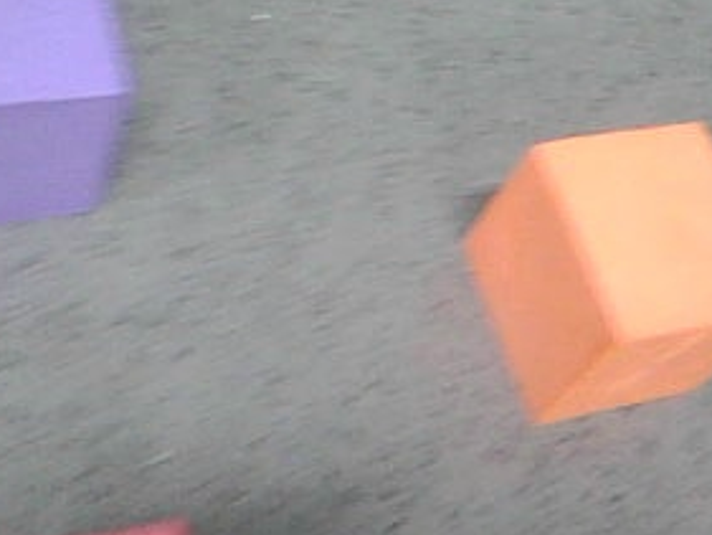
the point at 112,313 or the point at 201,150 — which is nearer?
the point at 112,313

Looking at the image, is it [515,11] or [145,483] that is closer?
[145,483]

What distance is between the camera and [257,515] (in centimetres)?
34.0

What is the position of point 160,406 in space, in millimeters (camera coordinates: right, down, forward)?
(-53, 37, 346)

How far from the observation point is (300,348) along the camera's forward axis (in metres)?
0.367

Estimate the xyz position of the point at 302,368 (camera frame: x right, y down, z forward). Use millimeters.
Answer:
(-15, 28, 364)

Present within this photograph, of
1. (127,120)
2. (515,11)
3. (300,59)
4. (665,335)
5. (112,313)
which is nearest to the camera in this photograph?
(665,335)

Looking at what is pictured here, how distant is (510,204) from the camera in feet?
1.208

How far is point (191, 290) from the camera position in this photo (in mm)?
365

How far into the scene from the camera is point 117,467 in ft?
1.099

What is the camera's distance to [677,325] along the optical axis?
332 mm

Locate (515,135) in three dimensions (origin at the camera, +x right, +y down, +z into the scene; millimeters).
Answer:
(56, -45, 429)

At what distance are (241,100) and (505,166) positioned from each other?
0.303ft

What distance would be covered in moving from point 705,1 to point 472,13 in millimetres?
106

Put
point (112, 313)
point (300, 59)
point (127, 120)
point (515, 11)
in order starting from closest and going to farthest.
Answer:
point (112, 313) → point (127, 120) → point (300, 59) → point (515, 11)

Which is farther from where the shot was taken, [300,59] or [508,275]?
[300,59]

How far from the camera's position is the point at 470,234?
1.297 feet

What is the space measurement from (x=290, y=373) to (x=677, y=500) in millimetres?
120

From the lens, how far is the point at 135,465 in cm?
33.7

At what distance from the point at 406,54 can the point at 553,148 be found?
10.0 centimetres

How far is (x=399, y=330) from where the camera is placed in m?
0.378

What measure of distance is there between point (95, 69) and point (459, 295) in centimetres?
13.6

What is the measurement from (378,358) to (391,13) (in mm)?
136
